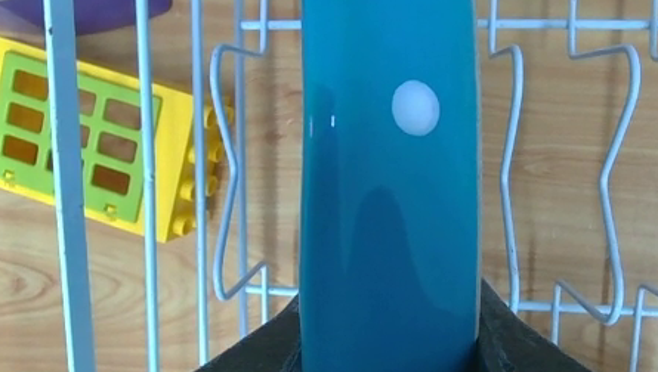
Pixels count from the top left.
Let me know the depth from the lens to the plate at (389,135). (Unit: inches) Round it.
3 in
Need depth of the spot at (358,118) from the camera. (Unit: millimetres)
85 mm
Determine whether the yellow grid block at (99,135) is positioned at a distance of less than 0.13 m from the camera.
no
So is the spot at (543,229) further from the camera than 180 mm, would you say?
yes
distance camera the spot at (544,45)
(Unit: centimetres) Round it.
26 cm
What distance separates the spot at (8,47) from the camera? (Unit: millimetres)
288 mm
